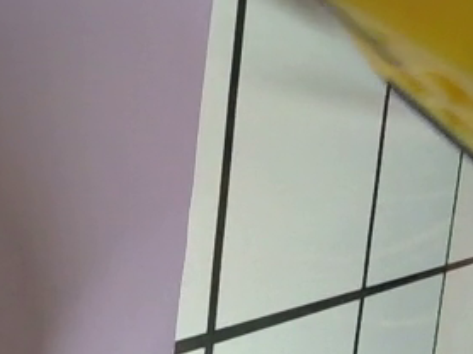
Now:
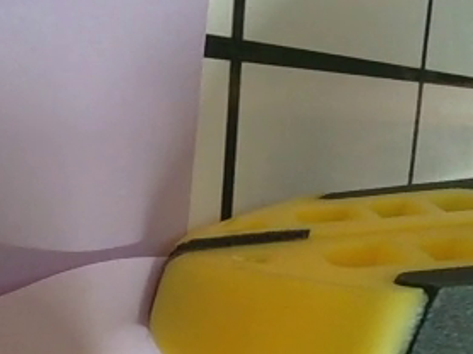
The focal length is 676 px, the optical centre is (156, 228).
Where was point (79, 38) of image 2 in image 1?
out of view
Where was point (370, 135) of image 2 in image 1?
[350, 59]
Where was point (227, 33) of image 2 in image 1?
out of view
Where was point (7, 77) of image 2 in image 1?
out of view
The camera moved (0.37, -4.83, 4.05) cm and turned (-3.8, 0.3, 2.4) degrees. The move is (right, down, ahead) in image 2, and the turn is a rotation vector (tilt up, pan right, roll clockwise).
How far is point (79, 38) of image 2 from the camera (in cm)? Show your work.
Same point in image 1: out of view, so can't triangulate
Depth by eye ≈ 9.4 cm
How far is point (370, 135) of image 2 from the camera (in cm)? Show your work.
Same point in image 1: (350, 59)
Lens distortion: small
Without the rotation = (350, 59) rotated by (3.8, -0.3, -2.4) degrees = (342, 3)
Shift in y = 3 − 135 = -132 px
Pixels from centre = 3 − 228 = -225 px
Depth = (focal length × move down − pixels from centre × move ahead) ÷ shift = (676 × (-4.83) − (-225) × 4.05) ÷ (-132) = (-3265.08 − (-911.25)) ÷ (-132) = -2353.83 ÷ (-132) = 17.8 cm
